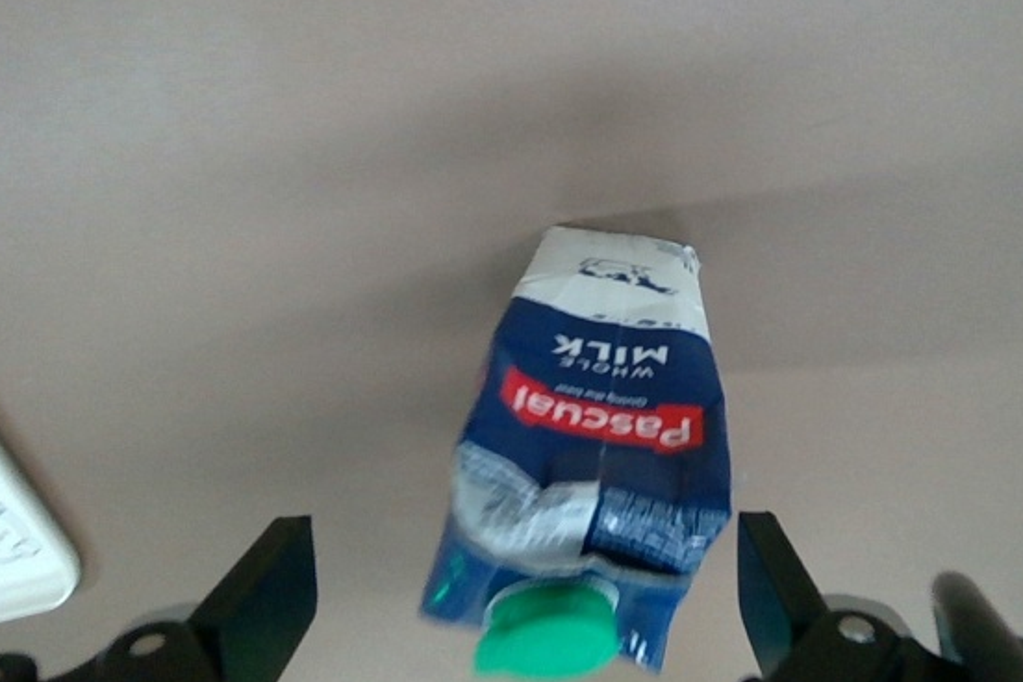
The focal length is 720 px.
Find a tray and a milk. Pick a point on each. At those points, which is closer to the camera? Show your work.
Tray: at (15, 558), depth ≈ 48.1 cm
Milk: at (606, 391), depth ≈ 20.1 cm
Compare the depths: 20.1 < 48.1
Closer: milk
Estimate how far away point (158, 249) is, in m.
0.387
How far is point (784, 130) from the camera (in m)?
0.323
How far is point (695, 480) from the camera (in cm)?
17.2
